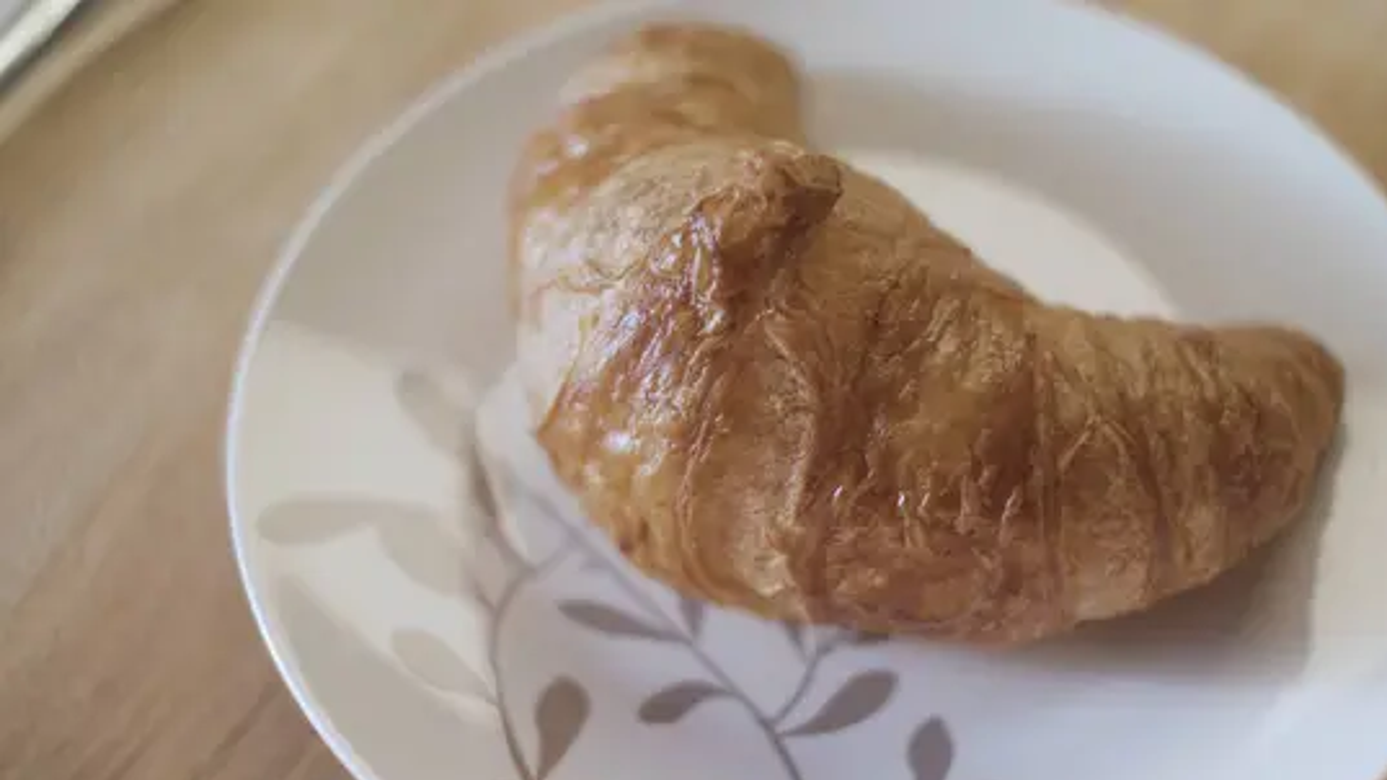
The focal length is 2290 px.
How far away does the croissant at pixel <866, 375> sit from the point where this was shot? I need it in inches. A rough figure will do. Number only. Answer: 13
